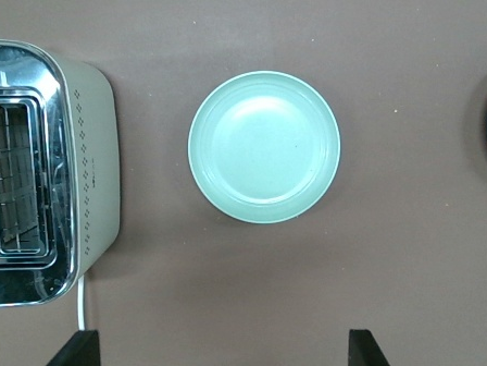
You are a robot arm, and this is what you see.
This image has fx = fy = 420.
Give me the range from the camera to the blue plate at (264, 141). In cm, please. Roughly 56.7 centimeters.
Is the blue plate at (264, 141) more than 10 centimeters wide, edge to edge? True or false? True.
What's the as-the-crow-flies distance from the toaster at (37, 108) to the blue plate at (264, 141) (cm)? Roughly 28.3 centimeters.
